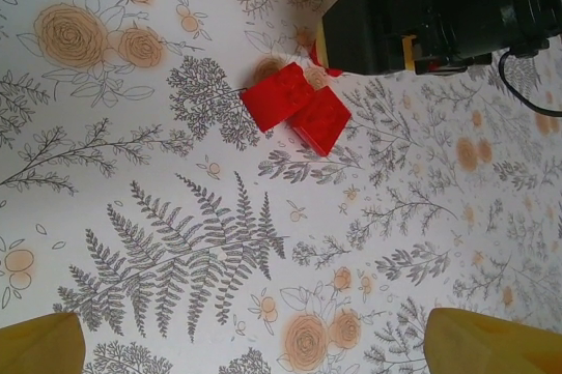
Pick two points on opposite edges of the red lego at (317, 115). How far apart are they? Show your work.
Actual span ≈ 3.4 cm
Opposite edges: (307, 105), (338, 136)
Span in pixels = sqrt((338 - 307)^2 + (136 - 105)^2) = 44 px
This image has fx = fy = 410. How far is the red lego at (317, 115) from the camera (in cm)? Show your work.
Distance = focal length * actual span / span in pixels = 410 * 3.4 / 44 = 31.7 cm
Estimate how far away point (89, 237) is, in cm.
22.2
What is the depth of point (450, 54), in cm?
24.7
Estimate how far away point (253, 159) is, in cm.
29.0
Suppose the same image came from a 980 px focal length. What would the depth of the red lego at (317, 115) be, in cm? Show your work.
Distance = focal length * actual span / span in pixels = 980 * 3.4 / 44 = 75.7 cm
